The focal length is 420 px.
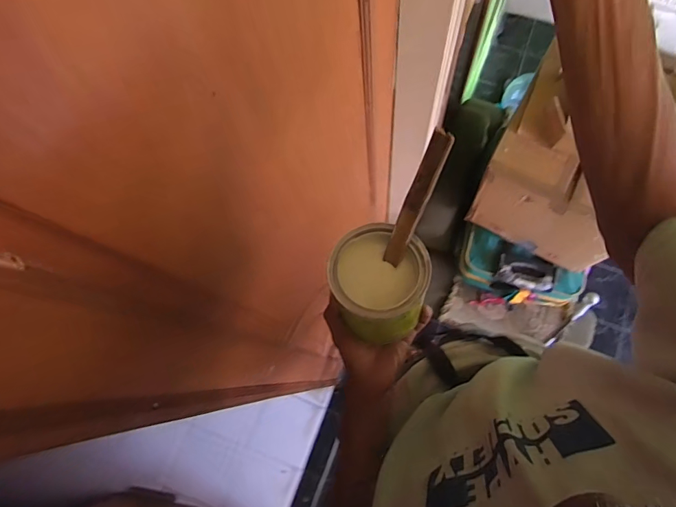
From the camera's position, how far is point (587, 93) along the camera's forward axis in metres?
0.305

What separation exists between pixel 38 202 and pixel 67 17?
9.8 centimetres

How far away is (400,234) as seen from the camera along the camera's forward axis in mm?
435

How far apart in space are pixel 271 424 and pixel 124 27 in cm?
225.9

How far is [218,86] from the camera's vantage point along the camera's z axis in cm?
35.0

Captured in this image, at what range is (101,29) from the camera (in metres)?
0.233

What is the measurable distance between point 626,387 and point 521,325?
1389 mm

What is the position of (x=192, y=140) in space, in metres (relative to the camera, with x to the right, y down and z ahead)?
(-0.113, -0.089, 0.341)

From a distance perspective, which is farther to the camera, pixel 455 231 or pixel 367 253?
pixel 455 231

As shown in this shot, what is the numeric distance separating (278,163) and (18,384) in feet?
1.116

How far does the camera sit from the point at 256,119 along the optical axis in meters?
0.424

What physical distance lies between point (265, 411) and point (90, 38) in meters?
2.258

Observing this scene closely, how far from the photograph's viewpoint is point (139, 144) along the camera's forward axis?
0.934 feet

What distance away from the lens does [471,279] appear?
154.8cm

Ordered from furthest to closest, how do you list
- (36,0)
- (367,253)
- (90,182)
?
(367,253), (90,182), (36,0)

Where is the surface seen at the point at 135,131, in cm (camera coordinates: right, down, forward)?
(-12.8, -7.8, 27.9)

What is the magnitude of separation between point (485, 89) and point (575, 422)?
2701mm

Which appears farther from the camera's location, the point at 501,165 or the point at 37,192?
the point at 501,165

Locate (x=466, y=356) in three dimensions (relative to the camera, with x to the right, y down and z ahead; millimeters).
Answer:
(164, 131, 517)

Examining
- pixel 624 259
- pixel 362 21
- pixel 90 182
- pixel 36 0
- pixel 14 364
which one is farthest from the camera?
pixel 362 21

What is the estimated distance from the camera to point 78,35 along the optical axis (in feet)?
0.734

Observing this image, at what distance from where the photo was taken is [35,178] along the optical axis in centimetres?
23.7
